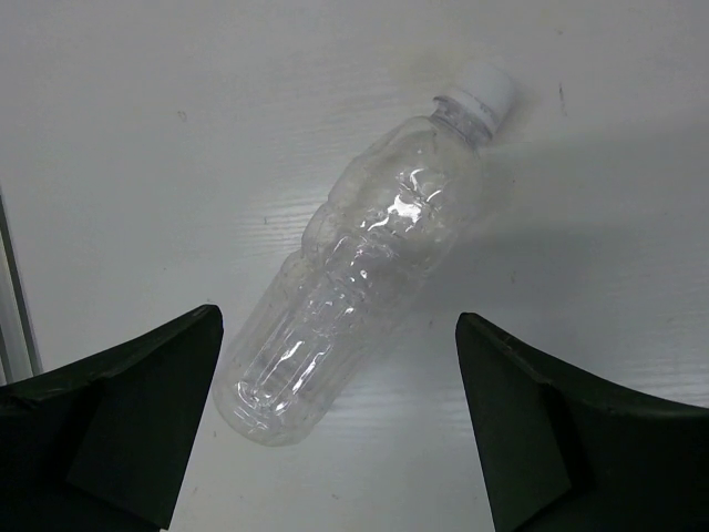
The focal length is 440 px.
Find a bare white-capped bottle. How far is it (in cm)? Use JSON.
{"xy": [355, 277], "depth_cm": 20.3}
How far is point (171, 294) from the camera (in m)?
0.286
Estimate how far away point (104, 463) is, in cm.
8.3
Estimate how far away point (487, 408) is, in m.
0.115
